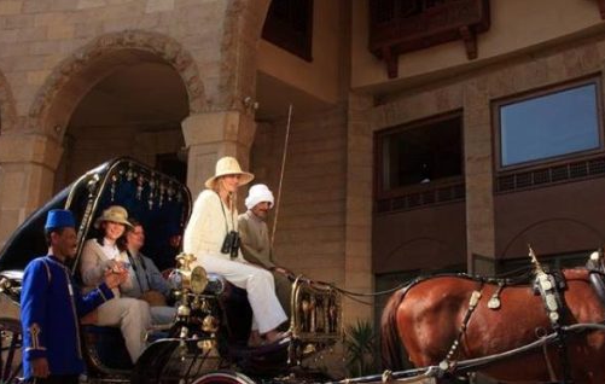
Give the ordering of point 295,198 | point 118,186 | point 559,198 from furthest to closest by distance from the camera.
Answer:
point 295,198
point 559,198
point 118,186

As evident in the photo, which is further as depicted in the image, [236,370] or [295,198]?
[295,198]

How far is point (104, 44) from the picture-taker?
11933 millimetres

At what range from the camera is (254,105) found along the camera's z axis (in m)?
11.1

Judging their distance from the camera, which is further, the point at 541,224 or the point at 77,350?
the point at 541,224

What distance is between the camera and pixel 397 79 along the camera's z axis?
46.5 ft

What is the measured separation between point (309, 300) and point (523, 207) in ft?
26.9

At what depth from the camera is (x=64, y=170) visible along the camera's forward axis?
15.9 meters

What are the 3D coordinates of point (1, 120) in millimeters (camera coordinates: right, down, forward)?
(-5199, -1227, 12083)

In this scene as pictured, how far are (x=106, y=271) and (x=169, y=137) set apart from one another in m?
10.8

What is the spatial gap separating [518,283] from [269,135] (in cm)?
1070

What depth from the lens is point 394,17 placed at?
14.1 meters

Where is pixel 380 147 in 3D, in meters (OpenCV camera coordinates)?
(1.72, -0.95, 14.61)

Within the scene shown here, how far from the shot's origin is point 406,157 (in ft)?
47.4

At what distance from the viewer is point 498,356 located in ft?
13.9

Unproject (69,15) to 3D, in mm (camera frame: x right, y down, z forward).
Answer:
(-4116, -3119, 12404)

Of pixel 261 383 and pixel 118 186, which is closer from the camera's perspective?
pixel 261 383

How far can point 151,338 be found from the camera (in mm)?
5151

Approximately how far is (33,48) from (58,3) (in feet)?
3.16

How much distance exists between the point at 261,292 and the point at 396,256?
8.91 meters

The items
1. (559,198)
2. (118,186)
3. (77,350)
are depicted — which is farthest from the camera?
(559,198)

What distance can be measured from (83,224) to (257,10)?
7.07m

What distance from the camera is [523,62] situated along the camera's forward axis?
12958mm
